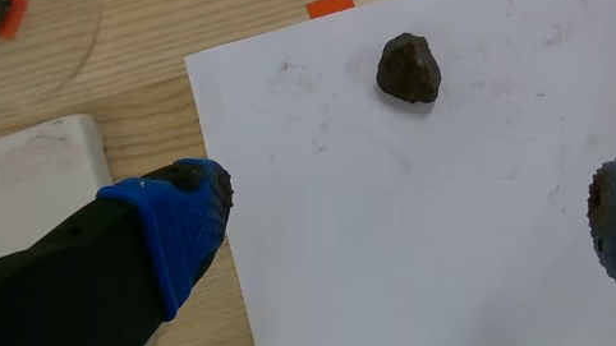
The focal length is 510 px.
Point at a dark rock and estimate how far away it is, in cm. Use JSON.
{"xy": [409, 75], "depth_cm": 19.8}
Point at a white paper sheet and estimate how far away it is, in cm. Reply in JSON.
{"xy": [444, 328], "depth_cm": 20.7}
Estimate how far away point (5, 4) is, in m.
0.216
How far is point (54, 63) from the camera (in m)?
0.219
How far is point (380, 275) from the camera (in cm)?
20.9
